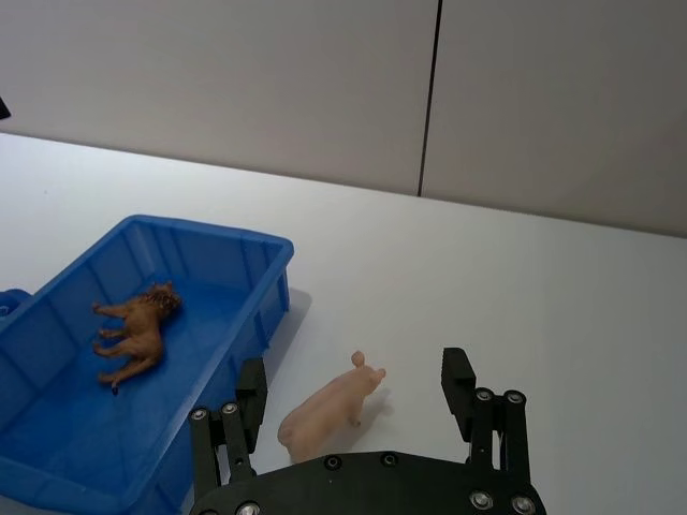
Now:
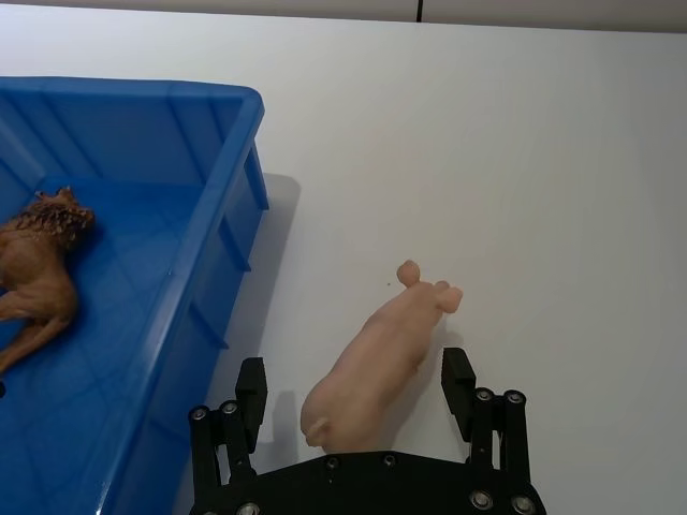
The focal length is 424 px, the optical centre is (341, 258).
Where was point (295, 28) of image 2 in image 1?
[332, 192]
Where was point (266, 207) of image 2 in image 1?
[287, 310]
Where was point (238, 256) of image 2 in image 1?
[263, 338]
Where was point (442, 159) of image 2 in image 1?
[411, 294]
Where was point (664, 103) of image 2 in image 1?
[578, 274]
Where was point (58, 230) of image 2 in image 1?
[160, 306]
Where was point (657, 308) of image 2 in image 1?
[531, 411]
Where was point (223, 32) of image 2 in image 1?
[284, 190]
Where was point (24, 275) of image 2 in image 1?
[138, 330]
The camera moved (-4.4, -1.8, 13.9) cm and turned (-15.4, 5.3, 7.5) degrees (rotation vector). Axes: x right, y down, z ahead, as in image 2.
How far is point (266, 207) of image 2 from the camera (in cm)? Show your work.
In image 1: (287, 310)
Lens distortion: small
Corrected for the turn = (287, 310) rotated by (15.4, -5.3, -7.5) degrees = (246, 205)
Shift in x = 246 - 266 = -20 px
Pixels from centre = 246 - 341 = -95 px
Depth = (focal length · move right - pixels from centre · move ahead) / shift = (424 · (-4.4) - (-95) · 13.9) / (-20) = (-1865.6 - (-1320.5)) / (-20) = -545.1 / (-20) = 27.3 cm
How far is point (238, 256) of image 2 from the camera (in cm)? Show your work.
In image 1: (263, 338)
Lens distortion: small
Corrected for the turn = (263, 338) rotated by (15.4, -5.3, -7.5) degrees = (227, 236)
Shift in y = 236 - 256 = -20 px
Pixels from centre = 236 - 258 = -22 px
Depth = (focal length · move down - pixels from centre · move ahead) / shift = (424 · (-1.8) - (-22) · 13.9) / (-20) = (-763.2 - (-305.8)) / (-20) = -457.4 / (-20) = 22.9 cm
